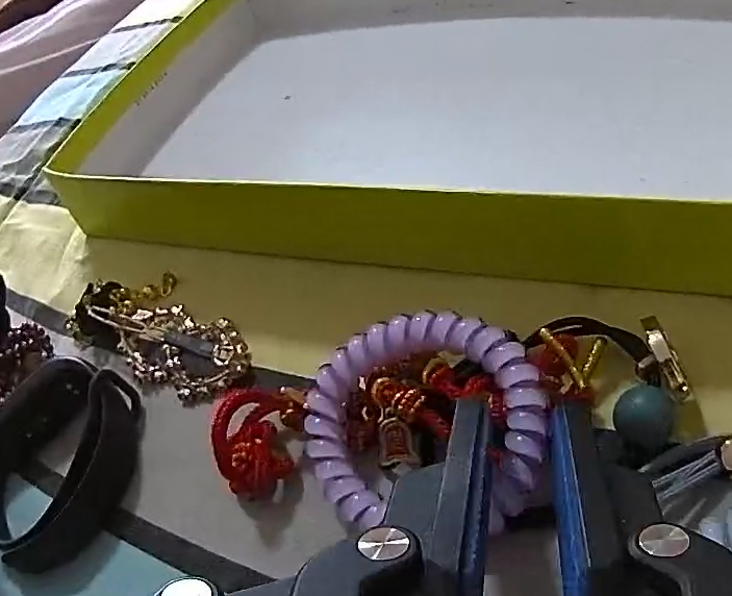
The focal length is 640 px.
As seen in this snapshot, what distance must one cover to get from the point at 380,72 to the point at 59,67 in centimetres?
56.4

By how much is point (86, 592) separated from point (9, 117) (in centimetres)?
67.4

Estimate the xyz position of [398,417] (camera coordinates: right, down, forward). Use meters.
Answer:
(0.006, 0.025, 0.134)

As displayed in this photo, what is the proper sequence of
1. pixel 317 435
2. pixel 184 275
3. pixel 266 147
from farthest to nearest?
pixel 266 147
pixel 184 275
pixel 317 435

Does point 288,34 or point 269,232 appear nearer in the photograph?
point 269,232

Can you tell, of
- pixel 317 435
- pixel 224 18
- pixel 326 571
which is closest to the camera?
pixel 326 571

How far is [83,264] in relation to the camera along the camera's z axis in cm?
23.3

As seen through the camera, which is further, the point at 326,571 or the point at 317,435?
the point at 317,435

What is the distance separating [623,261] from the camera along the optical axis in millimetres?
136

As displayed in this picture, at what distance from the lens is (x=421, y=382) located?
0.14 m

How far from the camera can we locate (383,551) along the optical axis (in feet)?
0.26

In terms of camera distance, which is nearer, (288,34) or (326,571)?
(326,571)

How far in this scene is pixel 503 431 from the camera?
0.403ft

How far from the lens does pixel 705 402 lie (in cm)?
12.2

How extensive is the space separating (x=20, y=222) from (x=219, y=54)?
12.5 centimetres

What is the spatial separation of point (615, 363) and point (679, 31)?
0.14 m

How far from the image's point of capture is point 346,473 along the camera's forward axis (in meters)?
0.13

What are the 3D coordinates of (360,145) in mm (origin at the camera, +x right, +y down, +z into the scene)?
(-3, -51, 213)

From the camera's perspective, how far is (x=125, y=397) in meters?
0.18

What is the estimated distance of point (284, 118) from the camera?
0.24 meters

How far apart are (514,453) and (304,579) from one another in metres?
0.06

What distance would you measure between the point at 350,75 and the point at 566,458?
193 millimetres

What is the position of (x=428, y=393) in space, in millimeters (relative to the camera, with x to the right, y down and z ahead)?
(13, 20, 136)
